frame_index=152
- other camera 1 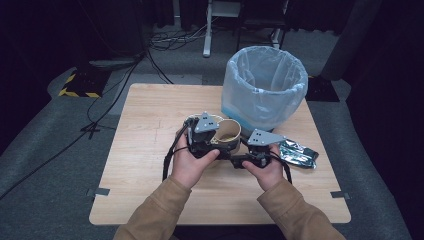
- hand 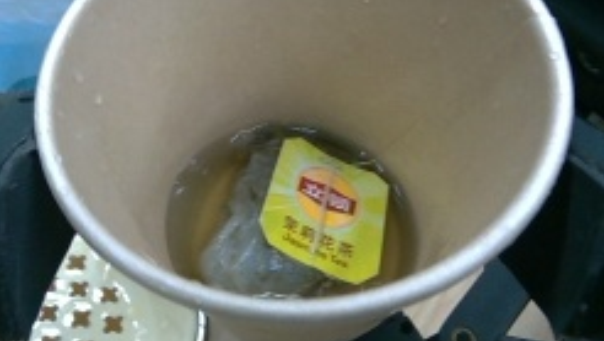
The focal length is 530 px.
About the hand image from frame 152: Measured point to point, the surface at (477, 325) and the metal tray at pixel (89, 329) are 123 mm apart.
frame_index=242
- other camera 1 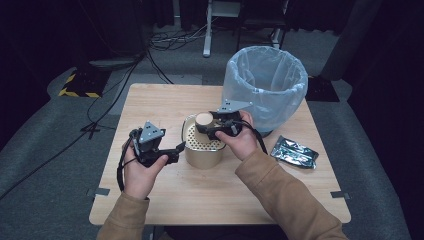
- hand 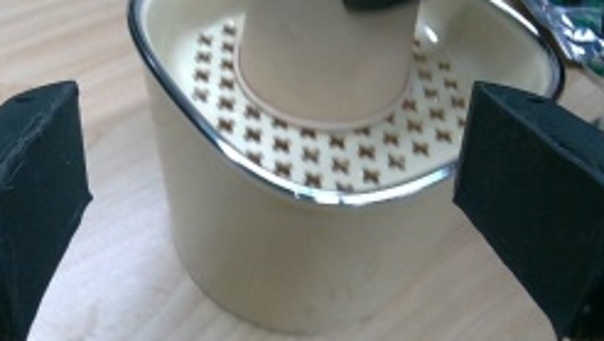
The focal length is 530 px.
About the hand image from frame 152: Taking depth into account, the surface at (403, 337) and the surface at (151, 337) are 92 mm apart.
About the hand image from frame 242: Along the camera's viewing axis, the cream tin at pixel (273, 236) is 185 mm out.
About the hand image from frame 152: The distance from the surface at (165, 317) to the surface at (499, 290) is 103 mm.
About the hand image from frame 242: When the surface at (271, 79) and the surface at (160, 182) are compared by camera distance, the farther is the surface at (160, 182).
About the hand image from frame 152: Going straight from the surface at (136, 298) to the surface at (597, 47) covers 156 mm.
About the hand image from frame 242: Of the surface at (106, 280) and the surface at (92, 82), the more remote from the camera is the surface at (92, 82).
